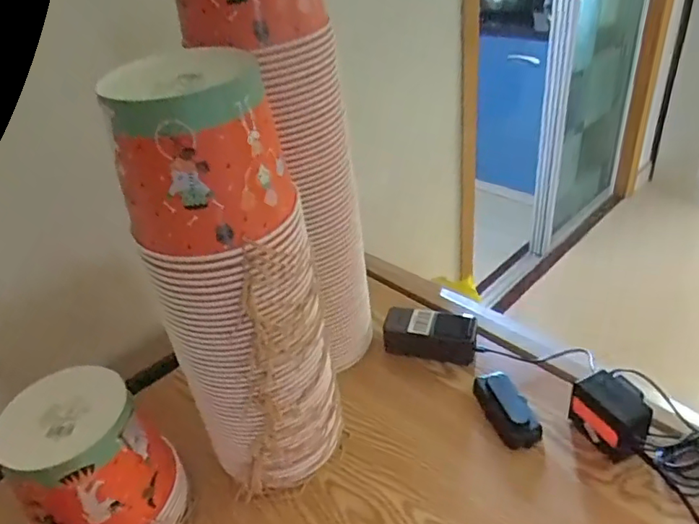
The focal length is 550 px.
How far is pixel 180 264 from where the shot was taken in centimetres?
48.7

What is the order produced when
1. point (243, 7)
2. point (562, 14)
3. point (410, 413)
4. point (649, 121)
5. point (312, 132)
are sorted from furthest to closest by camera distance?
point (649, 121)
point (562, 14)
point (410, 413)
point (312, 132)
point (243, 7)

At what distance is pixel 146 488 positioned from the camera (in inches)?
23.12

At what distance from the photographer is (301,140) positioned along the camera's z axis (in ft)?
1.94

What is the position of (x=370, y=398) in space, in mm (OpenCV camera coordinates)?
(28, 186, 756)

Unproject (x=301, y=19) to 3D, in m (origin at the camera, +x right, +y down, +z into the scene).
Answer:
(-0.047, -0.236, 0.541)

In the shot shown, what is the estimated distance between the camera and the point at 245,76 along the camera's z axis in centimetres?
43.9

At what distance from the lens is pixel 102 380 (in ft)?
1.98

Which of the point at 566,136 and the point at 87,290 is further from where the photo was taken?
the point at 566,136

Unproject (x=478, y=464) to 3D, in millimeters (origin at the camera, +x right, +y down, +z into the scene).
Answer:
(152, 239, 655)

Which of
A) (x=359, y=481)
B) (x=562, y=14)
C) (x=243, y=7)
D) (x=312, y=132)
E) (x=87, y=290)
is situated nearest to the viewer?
(x=243, y=7)

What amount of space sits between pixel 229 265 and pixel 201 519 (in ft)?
1.09

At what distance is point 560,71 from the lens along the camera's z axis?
88.69 inches

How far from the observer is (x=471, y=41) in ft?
6.54

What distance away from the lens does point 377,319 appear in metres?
0.89

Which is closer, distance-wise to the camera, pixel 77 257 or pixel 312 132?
pixel 312 132

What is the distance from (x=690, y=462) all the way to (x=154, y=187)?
627 millimetres

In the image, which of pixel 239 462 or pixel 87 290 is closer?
pixel 239 462

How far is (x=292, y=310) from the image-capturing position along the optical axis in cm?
53.9

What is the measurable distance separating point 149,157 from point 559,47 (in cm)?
211.9

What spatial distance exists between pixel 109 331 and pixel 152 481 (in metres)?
0.30

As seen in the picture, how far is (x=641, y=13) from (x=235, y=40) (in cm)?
213.2

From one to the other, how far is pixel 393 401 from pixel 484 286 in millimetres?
1308
